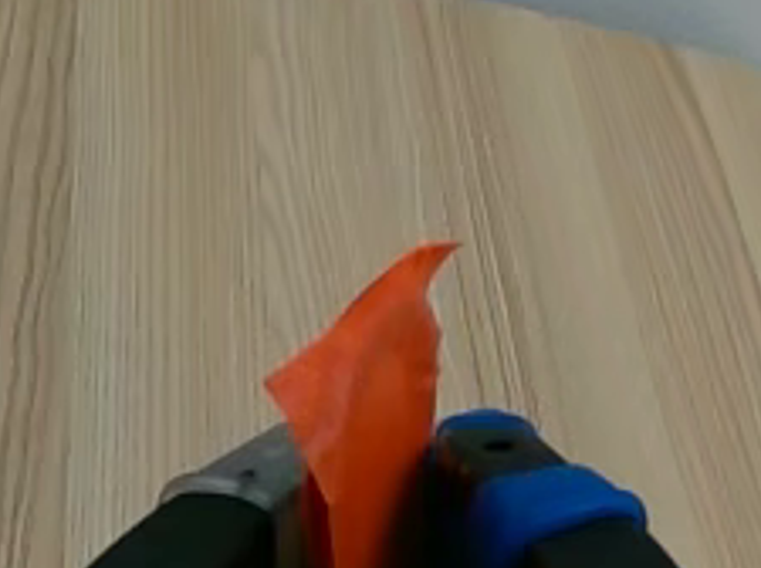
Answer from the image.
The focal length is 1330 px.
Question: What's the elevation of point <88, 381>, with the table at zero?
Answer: 0.0 inches

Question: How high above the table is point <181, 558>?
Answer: 12.5 inches

